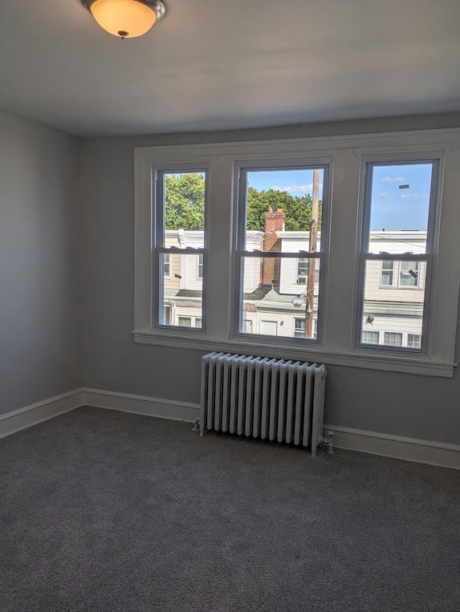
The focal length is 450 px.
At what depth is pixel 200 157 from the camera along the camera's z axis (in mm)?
4036

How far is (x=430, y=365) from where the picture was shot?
11.1ft

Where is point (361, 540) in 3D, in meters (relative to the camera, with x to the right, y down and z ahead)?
(0.73, 1.30, 2.44)

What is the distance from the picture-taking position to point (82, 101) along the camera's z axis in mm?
3332

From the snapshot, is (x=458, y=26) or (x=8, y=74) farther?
(x=8, y=74)

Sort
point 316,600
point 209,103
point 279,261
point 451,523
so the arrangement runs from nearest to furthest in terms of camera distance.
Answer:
point 316,600 → point 451,523 → point 209,103 → point 279,261

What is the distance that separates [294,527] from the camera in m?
2.56

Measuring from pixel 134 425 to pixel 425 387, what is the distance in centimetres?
252

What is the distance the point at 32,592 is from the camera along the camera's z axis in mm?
1975

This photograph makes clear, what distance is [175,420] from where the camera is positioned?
4241mm

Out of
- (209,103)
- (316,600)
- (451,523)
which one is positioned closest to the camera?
(316,600)

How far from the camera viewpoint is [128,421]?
165 inches

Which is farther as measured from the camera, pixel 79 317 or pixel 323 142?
pixel 79 317

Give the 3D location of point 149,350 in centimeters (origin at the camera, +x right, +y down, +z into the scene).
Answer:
(-78, 43, 437)

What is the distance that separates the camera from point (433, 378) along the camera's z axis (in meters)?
3.41

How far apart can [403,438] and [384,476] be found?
0.44 meters

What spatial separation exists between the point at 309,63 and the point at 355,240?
1442 millimetres

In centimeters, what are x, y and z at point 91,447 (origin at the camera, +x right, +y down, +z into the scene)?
(-110, 114, 358)

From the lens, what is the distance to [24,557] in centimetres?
222

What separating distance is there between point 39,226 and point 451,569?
3.92 meters

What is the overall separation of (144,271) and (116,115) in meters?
1.38

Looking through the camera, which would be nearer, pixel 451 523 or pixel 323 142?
pixel 451 523

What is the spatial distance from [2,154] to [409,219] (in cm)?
324
